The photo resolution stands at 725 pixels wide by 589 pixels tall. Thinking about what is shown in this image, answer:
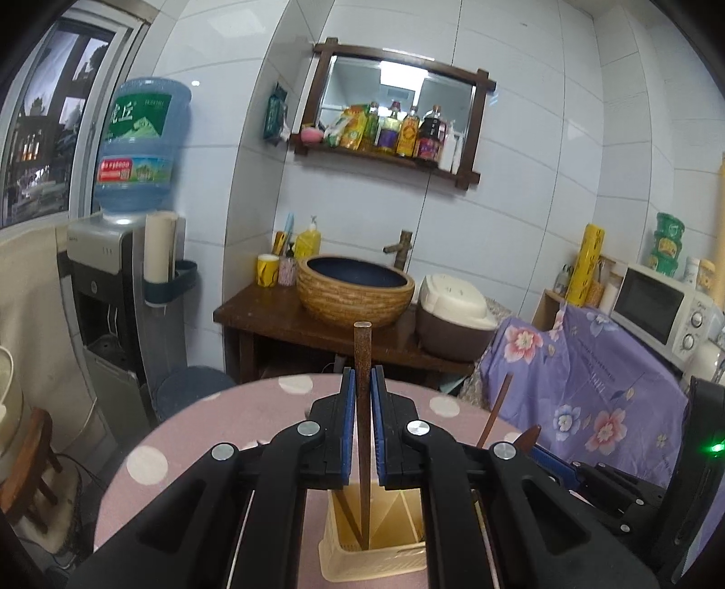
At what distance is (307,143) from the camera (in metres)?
0.915

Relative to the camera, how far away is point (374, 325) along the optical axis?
82.1 centimetres

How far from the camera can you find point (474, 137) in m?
0.918

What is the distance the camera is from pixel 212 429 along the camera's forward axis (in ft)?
1.221

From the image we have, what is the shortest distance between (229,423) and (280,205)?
3.050 ft

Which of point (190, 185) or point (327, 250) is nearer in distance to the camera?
point (190, 185)

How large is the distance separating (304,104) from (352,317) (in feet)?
2.964

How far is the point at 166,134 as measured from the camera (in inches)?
19.64

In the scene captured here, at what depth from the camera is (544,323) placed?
112.3 cm

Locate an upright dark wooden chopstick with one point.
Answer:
(361, 408)

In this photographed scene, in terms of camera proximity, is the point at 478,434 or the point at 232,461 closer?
the point at 232,461

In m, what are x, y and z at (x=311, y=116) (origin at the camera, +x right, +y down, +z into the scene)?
(-0.210, -0.761, 0.928)

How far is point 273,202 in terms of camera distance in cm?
102.8

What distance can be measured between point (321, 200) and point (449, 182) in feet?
1.738

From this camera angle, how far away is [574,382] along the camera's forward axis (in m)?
0.791

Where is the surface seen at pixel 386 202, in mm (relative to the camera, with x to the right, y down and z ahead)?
(95, -409, 1067)

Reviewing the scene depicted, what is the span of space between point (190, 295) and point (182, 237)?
7.76 inches

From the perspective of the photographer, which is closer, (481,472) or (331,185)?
(481,472)
